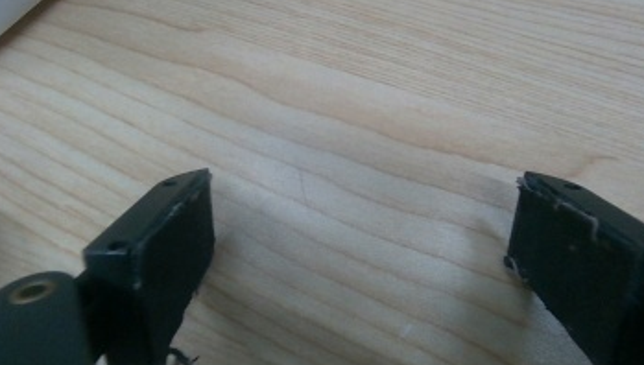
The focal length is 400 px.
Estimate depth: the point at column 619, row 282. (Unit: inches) 2.4 in
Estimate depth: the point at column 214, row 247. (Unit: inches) 4.1 in
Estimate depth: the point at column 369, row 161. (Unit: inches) 4.6 in
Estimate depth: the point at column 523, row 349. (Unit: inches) 3.6 in
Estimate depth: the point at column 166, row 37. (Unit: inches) 5.5 in
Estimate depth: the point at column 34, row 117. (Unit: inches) 4.9 in
